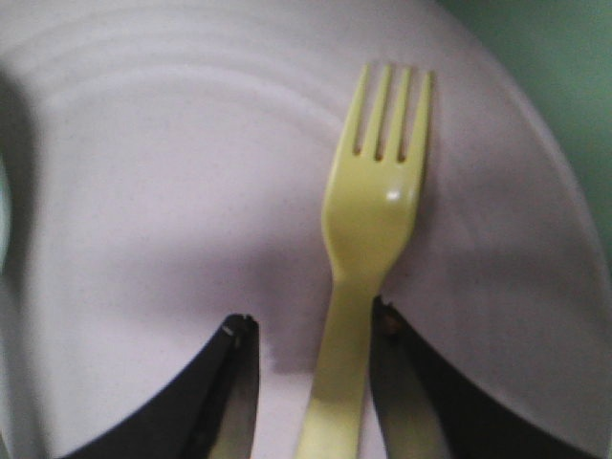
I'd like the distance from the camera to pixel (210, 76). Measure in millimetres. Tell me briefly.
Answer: I'd say 135 millimeters.
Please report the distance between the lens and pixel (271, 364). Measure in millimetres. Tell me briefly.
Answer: Roughly 145 millimeters from the viewpoint.
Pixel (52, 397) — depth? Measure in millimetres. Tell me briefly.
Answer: 154 millimeters.
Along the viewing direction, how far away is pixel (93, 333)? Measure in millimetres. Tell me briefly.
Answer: It's about 149 millimeters away.
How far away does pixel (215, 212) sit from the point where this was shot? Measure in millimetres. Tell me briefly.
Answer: Pixel (215, 212) sits about 140 millimeters away.
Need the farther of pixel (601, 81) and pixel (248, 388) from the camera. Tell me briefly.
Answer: Pixel (601, 81) lies farther out.
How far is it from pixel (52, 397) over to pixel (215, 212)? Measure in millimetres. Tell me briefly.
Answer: Close to 82 millimeters.
